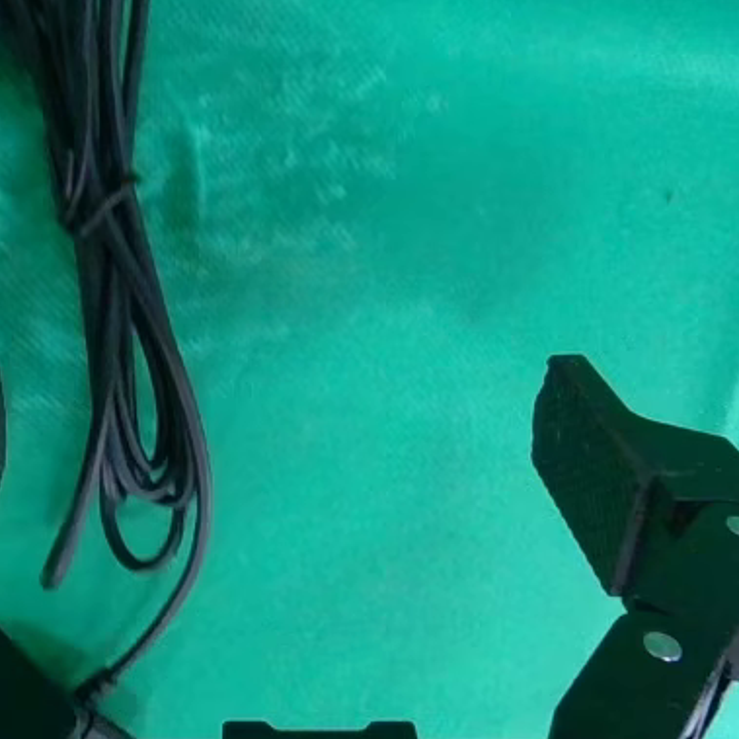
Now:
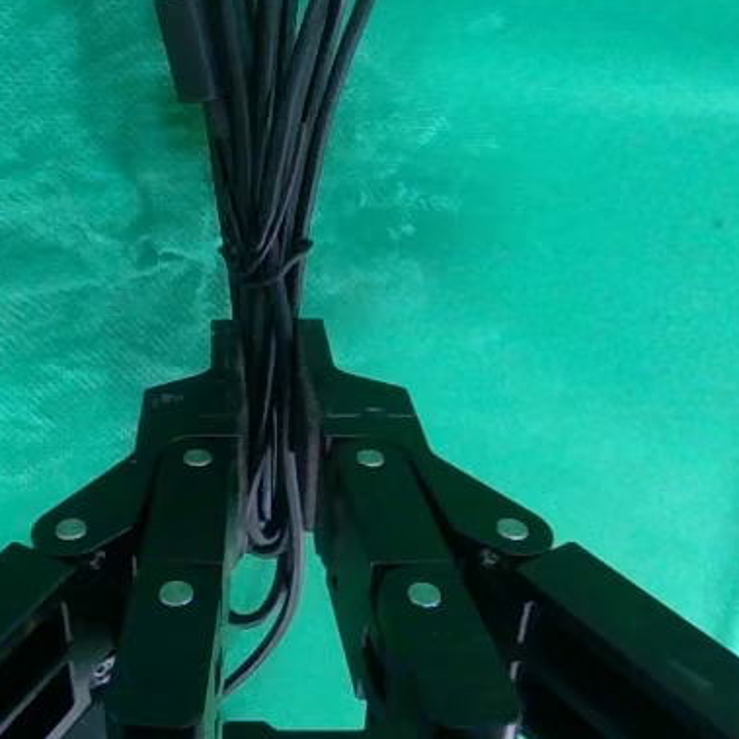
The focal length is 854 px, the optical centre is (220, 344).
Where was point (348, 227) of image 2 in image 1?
[272, 187]
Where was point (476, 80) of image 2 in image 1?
[418, 30]
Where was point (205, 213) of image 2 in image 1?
hidden
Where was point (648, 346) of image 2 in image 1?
[589, 323]
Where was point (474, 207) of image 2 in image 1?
[411, 170]
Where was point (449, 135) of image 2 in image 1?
[386, 90]
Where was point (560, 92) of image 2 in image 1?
[508, 47]
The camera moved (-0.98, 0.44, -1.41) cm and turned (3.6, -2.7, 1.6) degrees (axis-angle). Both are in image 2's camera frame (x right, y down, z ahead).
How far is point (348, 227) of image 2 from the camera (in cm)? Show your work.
In image 1: (272, 187)
Lens distortion: small
Without the rotation = (272, 187) rotated by (-3.6, 2.7, -1.6) degrees = (308, 239)
Shift in x = 308 − 348 = -40 px
Pixels from centre = 308 − 220 = 88 px
Depth = (focal length × move right − pixels from centre × move ahead) ÷ shift = (854 × (-0.98) − 88 × (-1.41)) ÷ (-40) = (-836.92 − (-124.08)) ÷ (-40) = -712.84 ÷ (-40) = 17.8 cm
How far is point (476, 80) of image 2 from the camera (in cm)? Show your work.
In image 1: (418, 30)
Lens distortion: small
Without the rotation = (418, 30) rotated by (-3.6, 2.7, -1.6) degrees = (448, 80)
Shift in x = 448 − 476 = -28 px
Pixels from centre = 448 − 220 = 228 px
Depth = (focal length × move right − pixels from centre × move ahead) ÷ shift = (854 × (-0.98) − 228 × (-1.41)) ÷ (-28) = (-836.92 − (-321.48)) ÷ (-28) = -515.44 ÷ (-28) = 18.4 cm
